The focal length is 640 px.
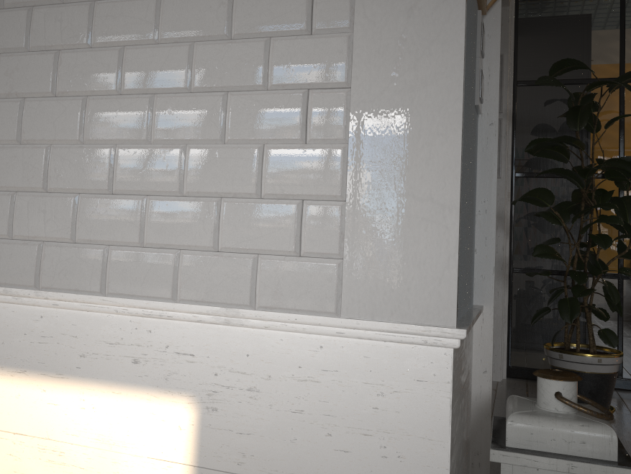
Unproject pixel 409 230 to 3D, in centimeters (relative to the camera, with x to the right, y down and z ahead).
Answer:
(19, -1, 128)

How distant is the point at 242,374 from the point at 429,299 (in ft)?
1.46

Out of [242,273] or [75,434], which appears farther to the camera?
[75,434]

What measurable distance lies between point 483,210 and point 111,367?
1.06 metres

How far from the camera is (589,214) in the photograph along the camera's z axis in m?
3.50

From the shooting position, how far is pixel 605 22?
3.76 meters

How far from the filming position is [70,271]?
1.52 metres

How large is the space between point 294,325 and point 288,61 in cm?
57

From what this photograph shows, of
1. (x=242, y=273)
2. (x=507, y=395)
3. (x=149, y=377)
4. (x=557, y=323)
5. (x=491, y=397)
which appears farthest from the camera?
(x=557, y=323)

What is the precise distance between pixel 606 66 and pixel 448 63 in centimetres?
297

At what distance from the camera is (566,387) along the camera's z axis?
1.47 m

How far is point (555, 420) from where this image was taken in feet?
4.67

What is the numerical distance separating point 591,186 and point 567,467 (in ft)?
8.09

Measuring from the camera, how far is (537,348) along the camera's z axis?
3857 mm

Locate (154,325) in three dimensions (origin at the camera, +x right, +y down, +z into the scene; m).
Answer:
(-0.37, 0.20, 1.48)

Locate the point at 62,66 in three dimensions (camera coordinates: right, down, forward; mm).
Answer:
(-629, -423, 1545)

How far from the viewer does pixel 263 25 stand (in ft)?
4.54

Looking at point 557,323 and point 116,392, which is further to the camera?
point 557,323

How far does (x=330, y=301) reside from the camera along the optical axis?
52.1 inches

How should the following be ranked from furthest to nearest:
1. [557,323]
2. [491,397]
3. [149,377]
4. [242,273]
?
1. [557,323]
2. [491,397]
3. [149,377]
4. [242,273]

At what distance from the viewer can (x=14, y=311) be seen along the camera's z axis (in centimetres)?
160

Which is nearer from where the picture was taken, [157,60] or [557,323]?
[157,60]

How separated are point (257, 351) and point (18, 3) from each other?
1.09 meters
